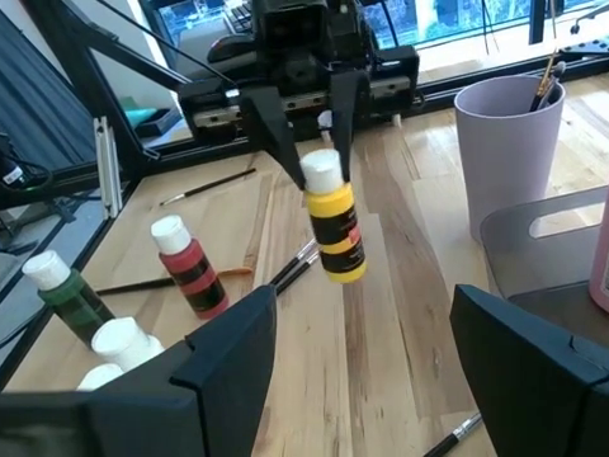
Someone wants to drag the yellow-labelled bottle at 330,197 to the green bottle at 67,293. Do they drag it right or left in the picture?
Left.
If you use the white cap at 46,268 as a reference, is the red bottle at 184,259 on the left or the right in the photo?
Right.
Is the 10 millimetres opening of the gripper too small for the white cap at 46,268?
Yes.
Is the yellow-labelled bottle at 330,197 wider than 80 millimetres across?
No.
